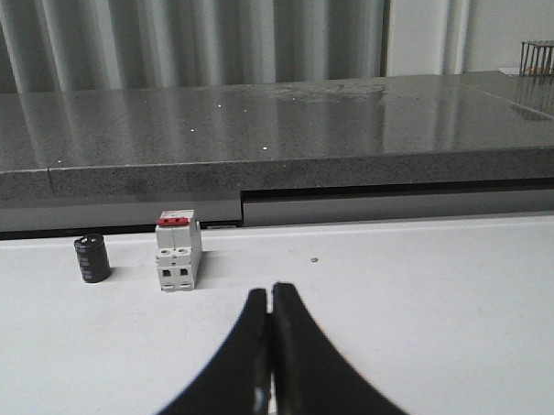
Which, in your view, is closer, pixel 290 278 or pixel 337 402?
pixel 337 402

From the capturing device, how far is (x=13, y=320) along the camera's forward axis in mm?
438

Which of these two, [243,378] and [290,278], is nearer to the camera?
[243,378]

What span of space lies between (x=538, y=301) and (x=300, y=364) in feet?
1.426

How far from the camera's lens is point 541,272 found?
0.477 m

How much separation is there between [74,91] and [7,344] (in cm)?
80.5

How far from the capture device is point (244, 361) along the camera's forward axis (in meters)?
0.079

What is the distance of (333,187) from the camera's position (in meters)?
0.587

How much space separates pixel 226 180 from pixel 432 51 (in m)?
0.767

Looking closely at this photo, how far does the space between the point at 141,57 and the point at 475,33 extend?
79.4cm

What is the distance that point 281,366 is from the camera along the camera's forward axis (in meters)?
0.088

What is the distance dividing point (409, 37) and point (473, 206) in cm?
62.4

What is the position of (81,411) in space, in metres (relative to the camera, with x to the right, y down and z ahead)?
(-0.143, 0.150, 0.335)

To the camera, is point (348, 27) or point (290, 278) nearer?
point (290, 278)

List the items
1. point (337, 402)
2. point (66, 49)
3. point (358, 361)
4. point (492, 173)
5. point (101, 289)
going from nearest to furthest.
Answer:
point (337, 402)
point (358, 361)
point (101, 289)
point (492, 173)
point (66, 49)

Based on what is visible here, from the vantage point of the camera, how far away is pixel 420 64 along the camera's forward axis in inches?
43.22

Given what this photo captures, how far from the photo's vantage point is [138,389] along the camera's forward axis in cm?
35.3

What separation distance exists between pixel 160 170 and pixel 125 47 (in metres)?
0.632

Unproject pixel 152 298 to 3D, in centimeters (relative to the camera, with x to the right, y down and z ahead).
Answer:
(-12.7, 9.2, 46.1)

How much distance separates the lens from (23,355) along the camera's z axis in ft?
1.282

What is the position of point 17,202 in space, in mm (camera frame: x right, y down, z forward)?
(-326, -6, 565)

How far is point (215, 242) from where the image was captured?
563 mm

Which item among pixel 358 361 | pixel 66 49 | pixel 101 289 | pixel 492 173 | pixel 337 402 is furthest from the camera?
pixel 66 49
